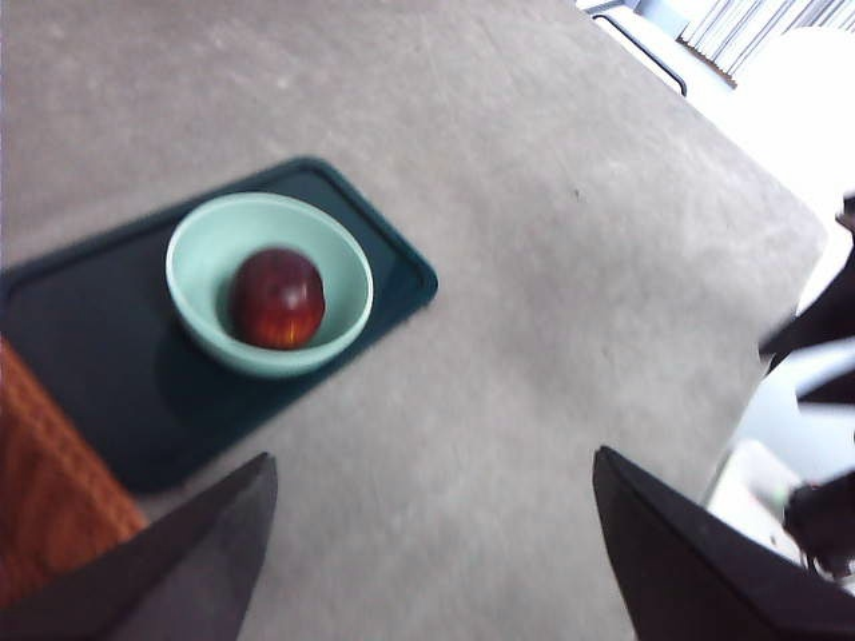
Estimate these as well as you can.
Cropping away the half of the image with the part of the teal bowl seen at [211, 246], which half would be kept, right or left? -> Right
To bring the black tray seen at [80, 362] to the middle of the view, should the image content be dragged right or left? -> Right
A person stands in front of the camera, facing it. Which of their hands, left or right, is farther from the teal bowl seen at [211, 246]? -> Left
